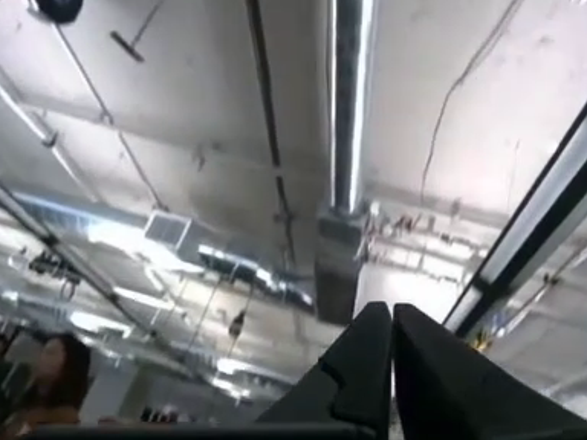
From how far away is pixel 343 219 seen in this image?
9.361 ft

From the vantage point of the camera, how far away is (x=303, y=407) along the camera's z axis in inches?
2.44

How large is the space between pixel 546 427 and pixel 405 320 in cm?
4.0

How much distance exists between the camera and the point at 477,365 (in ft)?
0.23

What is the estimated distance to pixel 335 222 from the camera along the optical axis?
2.90m

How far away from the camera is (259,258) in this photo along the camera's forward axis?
12.862 feet

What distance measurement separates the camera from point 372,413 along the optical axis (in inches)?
2.32

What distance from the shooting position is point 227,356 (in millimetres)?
5308

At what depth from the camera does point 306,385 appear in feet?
0.22

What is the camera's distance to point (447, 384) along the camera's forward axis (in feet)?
0.21

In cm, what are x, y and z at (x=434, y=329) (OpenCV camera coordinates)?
(2.5, 2.0, 8.6)

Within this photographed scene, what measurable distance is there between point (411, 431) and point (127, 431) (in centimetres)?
6.1

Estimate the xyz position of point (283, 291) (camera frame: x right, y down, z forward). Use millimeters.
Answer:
(-69, 567, 3962)

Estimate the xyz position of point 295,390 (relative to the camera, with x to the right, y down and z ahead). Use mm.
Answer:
(0, 23, 66)
